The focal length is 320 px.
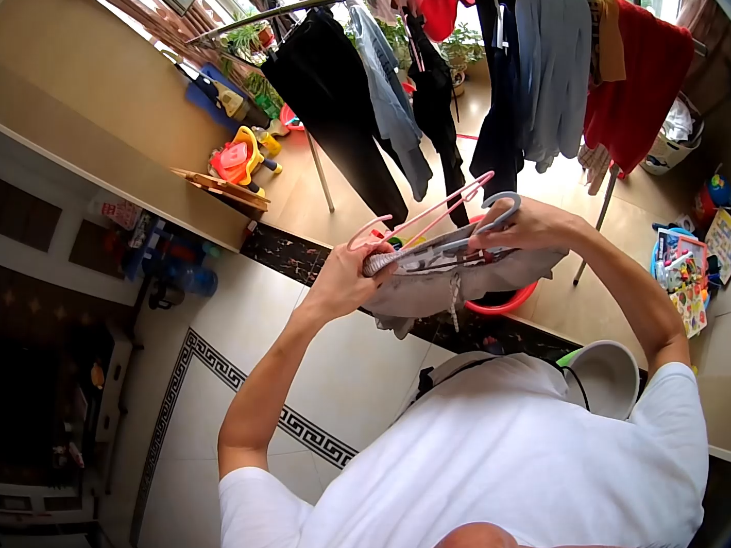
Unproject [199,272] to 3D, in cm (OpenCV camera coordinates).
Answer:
(-116.6, 0.3, 201.9)

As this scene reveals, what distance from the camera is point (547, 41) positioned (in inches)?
14.83

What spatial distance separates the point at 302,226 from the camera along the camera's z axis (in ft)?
6.262

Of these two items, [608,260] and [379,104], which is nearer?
[608,260]

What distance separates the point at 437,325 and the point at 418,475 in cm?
128.5

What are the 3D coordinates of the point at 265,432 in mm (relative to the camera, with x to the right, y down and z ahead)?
(-120, 202, 349)

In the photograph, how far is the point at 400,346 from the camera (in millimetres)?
1518

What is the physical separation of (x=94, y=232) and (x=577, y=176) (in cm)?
339.4

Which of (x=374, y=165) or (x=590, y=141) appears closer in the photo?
(x=590, y=141)

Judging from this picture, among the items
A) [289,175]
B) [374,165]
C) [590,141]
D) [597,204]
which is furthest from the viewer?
[289,175]

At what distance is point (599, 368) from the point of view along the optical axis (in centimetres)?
91.5

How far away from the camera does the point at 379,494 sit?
0.252m

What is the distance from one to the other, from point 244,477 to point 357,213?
68.64 inches

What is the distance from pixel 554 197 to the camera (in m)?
1.355

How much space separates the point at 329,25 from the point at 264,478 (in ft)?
3.296

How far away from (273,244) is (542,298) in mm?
1600

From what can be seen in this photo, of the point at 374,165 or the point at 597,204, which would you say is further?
the point at 597,204

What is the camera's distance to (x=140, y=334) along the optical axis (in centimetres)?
226.1

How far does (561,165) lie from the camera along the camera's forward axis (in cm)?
156.5

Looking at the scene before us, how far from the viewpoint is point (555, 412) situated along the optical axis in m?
0.271

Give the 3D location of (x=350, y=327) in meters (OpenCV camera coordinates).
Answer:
(-0.075, 0.273, 1.591)

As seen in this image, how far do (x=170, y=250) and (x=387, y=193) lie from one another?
1672mm

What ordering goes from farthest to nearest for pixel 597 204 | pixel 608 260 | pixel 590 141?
pixel 597 204
pixel 590 141
pixel 608 260
